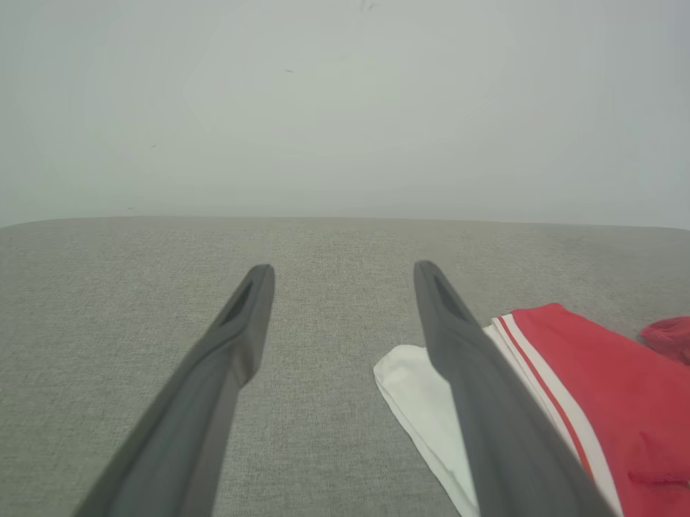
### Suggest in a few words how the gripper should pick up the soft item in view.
Pinch a fold and lift gently

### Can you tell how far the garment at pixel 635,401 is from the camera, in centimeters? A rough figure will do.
21 centimetres

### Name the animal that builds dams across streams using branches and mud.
The beaver

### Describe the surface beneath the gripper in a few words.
Grey, fabric-like surface

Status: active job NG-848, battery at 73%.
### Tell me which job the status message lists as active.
The active job is NG-848.

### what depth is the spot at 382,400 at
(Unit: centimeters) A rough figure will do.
23 centimetres

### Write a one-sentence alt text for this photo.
Two grey gripper fingers reach over a grey surface with red and white cloth at the lower right.

